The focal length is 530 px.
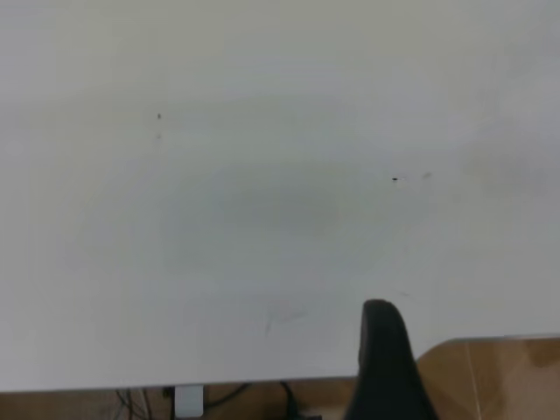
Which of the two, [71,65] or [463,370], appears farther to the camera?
[463,370]

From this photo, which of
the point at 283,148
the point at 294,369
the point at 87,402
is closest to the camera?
the point at 294,369

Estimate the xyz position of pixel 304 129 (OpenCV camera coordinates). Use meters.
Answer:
(0.016, -0.077, 0.470)

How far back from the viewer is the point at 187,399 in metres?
1.230

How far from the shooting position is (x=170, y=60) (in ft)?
1.616

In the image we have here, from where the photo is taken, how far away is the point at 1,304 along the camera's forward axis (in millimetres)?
416

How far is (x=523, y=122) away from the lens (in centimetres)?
47.3

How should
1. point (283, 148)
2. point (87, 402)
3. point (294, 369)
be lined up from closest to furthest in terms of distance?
point (294, 369), point (283, 148), point (87, 402)

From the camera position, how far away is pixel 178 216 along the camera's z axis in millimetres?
441

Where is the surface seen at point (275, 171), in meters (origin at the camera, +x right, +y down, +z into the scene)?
(-0.009, -0.038, 0.456)

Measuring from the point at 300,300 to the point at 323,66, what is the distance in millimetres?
218

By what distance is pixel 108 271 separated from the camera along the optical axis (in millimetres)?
425

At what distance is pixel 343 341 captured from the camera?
409 mm

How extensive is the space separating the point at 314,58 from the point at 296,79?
28mm

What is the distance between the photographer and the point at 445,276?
1.400 ft

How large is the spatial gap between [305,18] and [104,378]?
360 millimetres

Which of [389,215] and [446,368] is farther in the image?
[446,368]

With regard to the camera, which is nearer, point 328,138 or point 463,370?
point 328,138

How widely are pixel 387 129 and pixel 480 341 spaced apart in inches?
7.51

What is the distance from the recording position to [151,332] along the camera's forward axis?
410 millimetres

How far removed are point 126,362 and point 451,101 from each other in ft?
1.144

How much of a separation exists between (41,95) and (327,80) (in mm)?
255

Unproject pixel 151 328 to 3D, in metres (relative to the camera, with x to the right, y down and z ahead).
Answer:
(-0.102, 0.086, 0.411)
